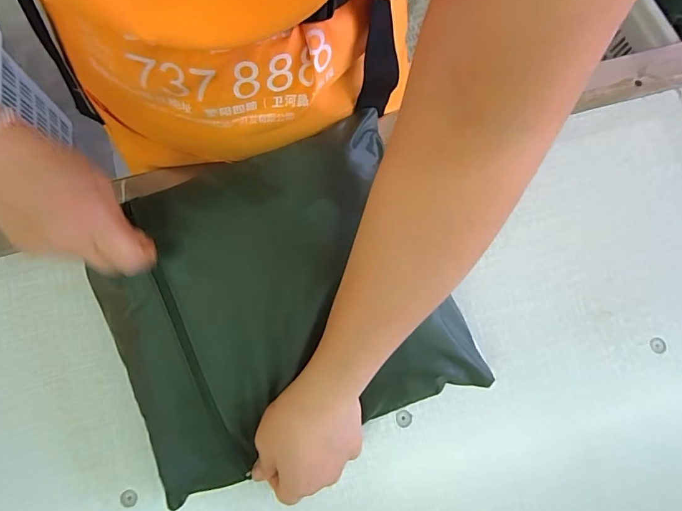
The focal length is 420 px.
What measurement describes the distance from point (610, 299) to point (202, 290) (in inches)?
14.34

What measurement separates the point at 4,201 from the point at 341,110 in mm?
256

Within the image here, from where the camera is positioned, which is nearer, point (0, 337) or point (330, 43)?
point (330, 43)

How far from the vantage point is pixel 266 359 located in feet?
1.054

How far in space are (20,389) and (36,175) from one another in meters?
0.230

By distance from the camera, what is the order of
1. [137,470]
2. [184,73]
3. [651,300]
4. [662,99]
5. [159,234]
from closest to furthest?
[184,73] → [159,234] → [137,470] → [651,300] → [662,99]

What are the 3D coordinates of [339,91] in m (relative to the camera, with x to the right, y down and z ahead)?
(-0.002, -0.137, 0.349)

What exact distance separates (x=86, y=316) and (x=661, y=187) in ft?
1.832

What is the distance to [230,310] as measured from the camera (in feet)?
1.061

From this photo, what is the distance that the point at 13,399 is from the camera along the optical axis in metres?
0.361

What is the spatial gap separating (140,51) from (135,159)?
0.158m

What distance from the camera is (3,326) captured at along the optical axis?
36.9 cm

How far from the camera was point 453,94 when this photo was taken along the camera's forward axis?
0.196m

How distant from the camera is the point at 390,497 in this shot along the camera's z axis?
35.7 cm

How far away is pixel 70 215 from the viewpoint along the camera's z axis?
0.819ft

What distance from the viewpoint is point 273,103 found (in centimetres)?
32.1

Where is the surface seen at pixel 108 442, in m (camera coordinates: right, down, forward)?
(-0.201, 0.161, 0.348)

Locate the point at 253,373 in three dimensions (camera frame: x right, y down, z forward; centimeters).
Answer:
(-6.8, 9.2, 31.9)

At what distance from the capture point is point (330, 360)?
270 mm

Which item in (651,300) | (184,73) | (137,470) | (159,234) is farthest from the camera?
(651,300)

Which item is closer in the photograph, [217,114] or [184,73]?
[184,73]

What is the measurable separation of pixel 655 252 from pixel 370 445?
0.320 meters
